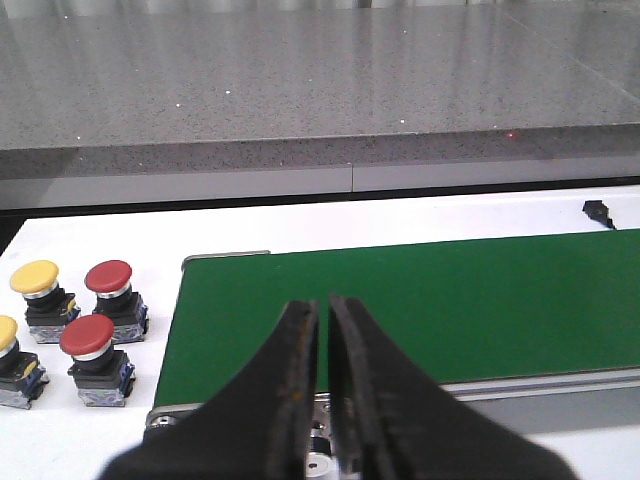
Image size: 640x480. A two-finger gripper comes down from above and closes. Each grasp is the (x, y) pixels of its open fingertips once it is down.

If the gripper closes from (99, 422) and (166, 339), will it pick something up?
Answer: No

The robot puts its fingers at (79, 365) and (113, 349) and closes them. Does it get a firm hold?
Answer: No

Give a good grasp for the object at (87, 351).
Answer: [[56, 376], [134, 339]]

